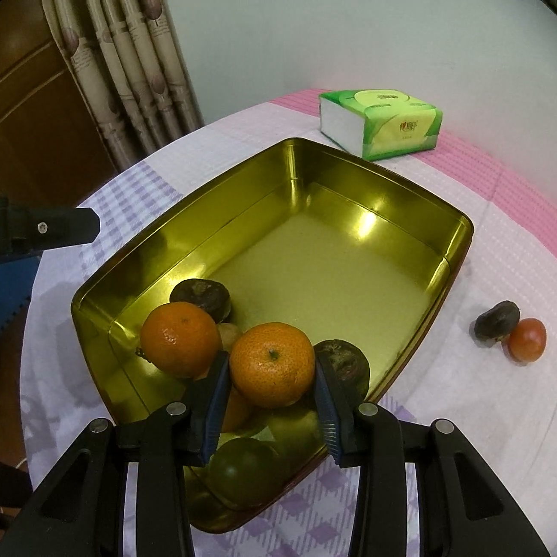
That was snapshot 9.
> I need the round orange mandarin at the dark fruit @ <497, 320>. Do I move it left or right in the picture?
right
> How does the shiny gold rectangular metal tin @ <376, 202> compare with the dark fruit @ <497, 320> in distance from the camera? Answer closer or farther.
farther
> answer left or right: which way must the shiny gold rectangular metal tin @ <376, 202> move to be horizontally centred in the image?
left
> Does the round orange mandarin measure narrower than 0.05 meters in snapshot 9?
Yep.
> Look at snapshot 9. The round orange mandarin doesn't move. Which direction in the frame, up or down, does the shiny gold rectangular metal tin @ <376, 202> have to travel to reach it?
down
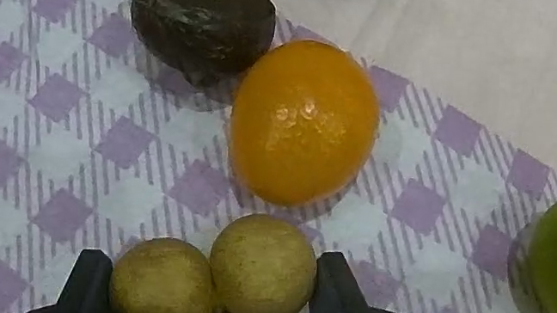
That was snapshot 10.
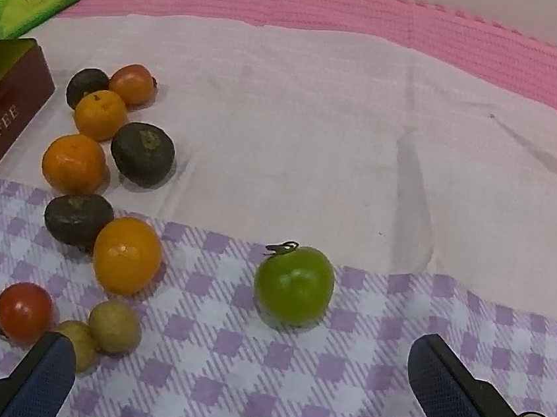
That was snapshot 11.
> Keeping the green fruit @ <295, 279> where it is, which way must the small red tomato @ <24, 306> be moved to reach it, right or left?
right
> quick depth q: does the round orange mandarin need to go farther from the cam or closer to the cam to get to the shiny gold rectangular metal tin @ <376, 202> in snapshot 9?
farther
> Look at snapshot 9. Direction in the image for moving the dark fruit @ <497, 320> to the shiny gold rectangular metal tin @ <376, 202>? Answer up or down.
up
